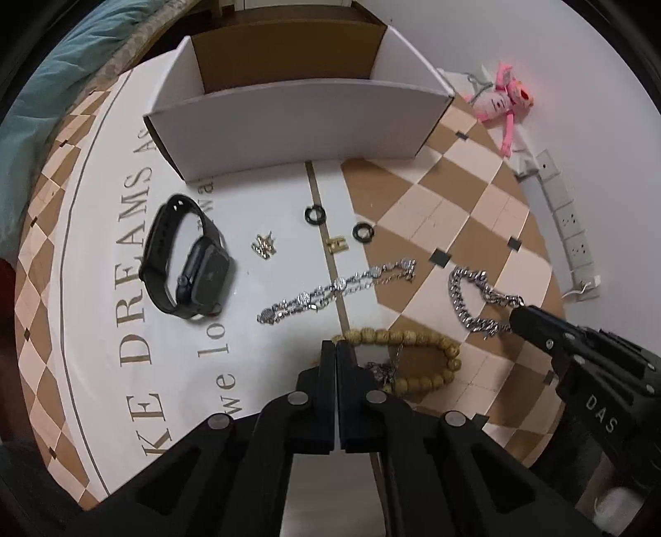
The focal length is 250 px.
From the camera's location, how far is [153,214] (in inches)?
5.61

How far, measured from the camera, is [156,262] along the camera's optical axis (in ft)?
0.408

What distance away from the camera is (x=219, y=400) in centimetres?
12.4

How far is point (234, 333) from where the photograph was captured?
5.32 inches

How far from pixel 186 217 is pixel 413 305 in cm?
16.0

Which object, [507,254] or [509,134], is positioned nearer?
[507,254]

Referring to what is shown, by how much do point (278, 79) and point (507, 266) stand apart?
26.6 cm

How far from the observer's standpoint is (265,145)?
140 millimetres

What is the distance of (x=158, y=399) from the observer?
0.385 feet

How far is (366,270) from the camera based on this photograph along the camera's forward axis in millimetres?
154

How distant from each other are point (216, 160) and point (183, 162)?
0.89 inches

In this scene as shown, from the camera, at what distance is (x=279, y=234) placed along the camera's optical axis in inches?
5.98

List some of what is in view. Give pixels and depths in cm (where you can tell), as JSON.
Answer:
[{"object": "open white cardboard box", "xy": [297, 124], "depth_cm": 12.8}, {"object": "black smartwatch", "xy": [186, 260]}, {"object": "thin sparkly chain", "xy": [334, 289]}, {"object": "wooden bead bracelet", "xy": [429, 342]}]

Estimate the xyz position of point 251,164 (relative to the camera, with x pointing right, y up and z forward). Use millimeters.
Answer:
(-56, 80, 155)

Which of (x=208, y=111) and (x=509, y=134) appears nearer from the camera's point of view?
(x=208, y=111)

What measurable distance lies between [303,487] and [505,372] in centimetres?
16.0

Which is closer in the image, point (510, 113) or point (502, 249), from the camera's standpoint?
point (502, 249)

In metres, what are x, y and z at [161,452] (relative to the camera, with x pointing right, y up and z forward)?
(-0.111, -0.112, 0.108)
